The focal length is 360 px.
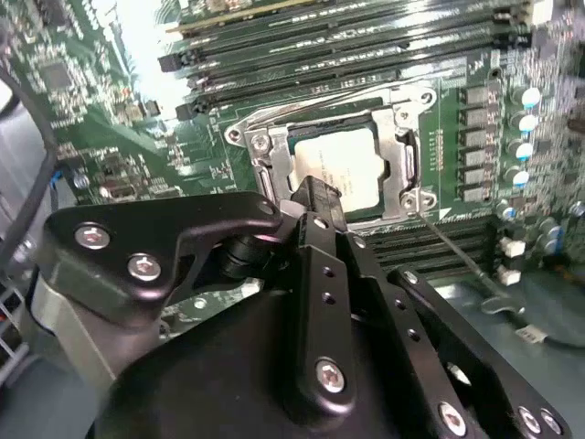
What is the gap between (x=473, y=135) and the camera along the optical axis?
175 millimetres

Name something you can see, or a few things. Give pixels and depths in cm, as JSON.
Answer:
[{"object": "thin lever", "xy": [453, 242], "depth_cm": 21.1}, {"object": "cpu", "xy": [352, 165], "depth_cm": 18.2}]

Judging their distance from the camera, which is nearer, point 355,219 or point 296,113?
point 296,113

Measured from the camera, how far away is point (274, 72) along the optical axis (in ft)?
0.544

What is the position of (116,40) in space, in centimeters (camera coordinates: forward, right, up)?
(16.1, -7.9, 8.0)

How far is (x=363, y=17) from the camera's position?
0.508 feet

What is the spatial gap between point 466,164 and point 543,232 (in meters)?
0.071

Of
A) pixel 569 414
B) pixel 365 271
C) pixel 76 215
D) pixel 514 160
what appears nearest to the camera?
pixel 76 215

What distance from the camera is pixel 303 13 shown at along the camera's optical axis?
6.05 inches

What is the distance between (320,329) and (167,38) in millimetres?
148

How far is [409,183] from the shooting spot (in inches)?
7.38

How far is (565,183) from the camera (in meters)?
0.194

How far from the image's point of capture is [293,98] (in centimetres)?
17.2

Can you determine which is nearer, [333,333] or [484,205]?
[333,333]

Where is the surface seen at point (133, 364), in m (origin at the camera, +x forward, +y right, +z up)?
(0.059, -0.026, -0.024)

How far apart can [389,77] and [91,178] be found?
0.162m

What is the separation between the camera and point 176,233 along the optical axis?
8.2cm

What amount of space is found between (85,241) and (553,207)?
0.231m
